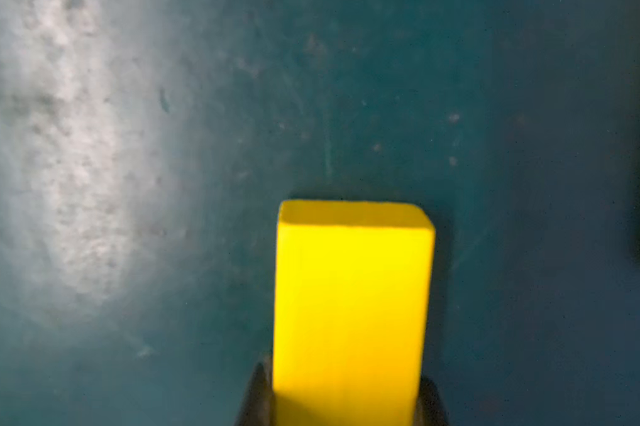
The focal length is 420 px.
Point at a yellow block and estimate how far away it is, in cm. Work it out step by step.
Pixel: (354, 251)
Opposite edges: (272, 379), (418, 386)
Size in pixels = sqrt((418 - 272)^2 + (386 - 379)^2) = 146 px
Real size ≈ 2.8 cm
Distance = focal length * real size / size in pixels = 420 * 2.8 / 146 = 8.1 cm
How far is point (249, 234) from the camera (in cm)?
9.2
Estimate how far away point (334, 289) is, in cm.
7.7
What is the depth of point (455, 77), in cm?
8.9
